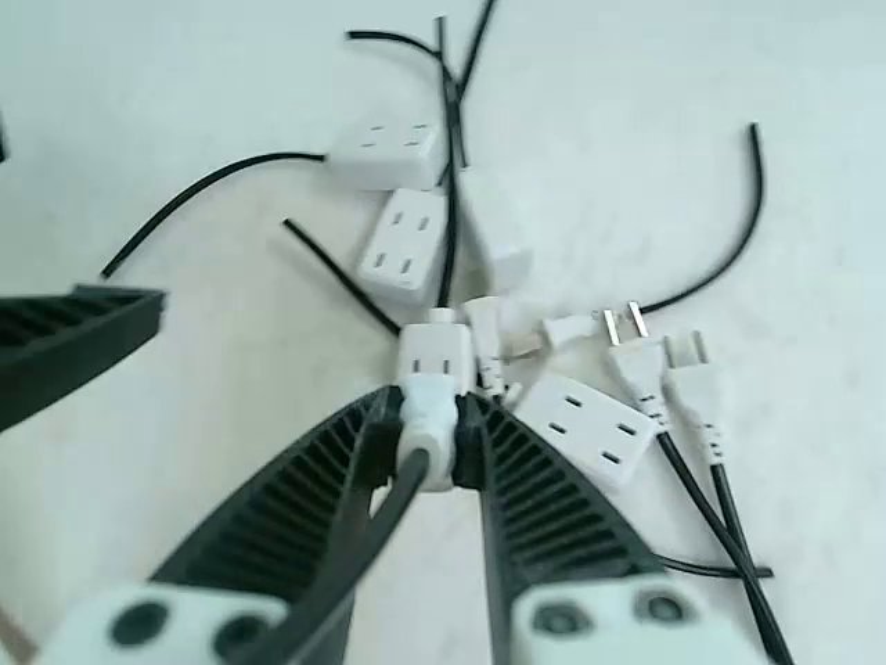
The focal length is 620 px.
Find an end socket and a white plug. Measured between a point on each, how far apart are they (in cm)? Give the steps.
End socket: at (431, 348), depth ≈ 24.5 cm
White plug: at (425, 432), depth ≈ 11.8 cm
Difference across the image ≈ 1.4 cm
Depth difference = 24.5 - 11.8 = 12.7 cm
Distance = √(difference across the image² + depth difference²) = √(1.4² + 12.7²) = 12.8 cm
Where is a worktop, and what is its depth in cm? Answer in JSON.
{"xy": [168, 83], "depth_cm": 33.3}
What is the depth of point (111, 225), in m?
0.30
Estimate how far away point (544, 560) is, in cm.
8.6
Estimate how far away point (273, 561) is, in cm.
8.6
